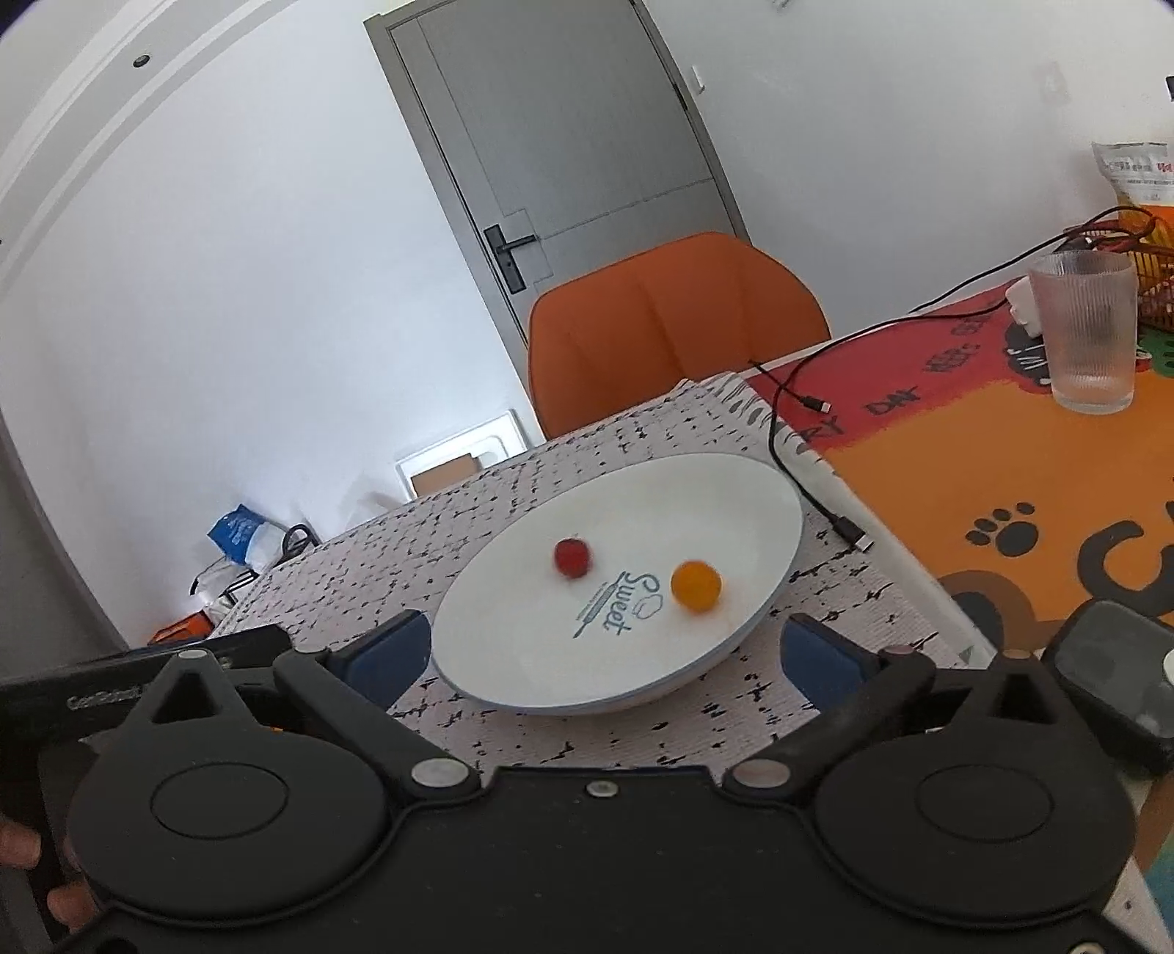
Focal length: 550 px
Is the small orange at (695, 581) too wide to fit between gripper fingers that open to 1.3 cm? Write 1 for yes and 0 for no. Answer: 1
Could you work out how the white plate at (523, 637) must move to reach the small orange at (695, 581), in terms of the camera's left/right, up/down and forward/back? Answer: 8.9 cm to the right; 4.0 cm up; 4.3 cm back
